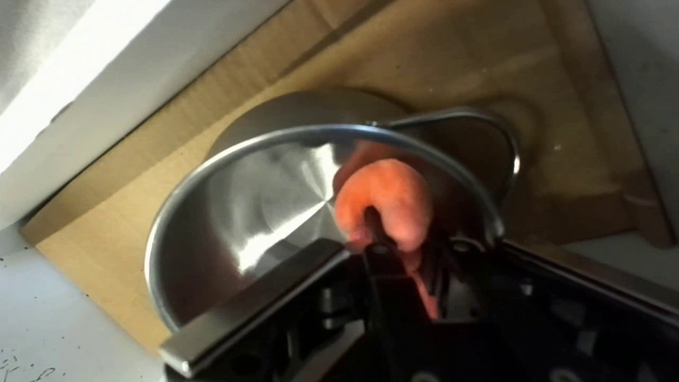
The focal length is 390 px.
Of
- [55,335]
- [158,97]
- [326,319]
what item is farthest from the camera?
[55,335]

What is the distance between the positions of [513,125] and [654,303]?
75 millimetres

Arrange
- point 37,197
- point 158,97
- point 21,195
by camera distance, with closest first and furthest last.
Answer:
1. point 158,97
2. point 21,195
3. point 37,197

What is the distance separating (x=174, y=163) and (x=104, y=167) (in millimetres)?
46

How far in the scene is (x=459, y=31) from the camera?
135 mm

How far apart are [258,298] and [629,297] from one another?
0.297ft

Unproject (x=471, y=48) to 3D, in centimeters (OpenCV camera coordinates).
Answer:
(4.7, -5.0, 13.7)

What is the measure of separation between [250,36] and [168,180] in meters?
0.092

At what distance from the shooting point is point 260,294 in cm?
10.0

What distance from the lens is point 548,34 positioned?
0.127 metres

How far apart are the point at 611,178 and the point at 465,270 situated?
7.8cm

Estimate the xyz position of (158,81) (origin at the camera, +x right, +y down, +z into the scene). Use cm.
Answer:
(-6.8, -4.2, 14.8)

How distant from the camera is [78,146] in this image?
0.548 ft

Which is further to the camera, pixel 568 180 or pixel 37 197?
pixel 37 197

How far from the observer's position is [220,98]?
174 mm

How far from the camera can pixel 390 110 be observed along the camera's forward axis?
0.151m

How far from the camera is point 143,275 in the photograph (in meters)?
0.249

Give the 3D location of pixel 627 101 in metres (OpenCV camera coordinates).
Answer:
(0.095, -0.030, 0.128)

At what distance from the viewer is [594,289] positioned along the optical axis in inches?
3.88

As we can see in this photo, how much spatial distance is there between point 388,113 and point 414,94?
1.2 centimetres

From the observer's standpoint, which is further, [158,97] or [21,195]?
[21,195]

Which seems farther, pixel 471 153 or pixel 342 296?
pixel 471 153

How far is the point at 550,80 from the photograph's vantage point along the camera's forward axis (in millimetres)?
133
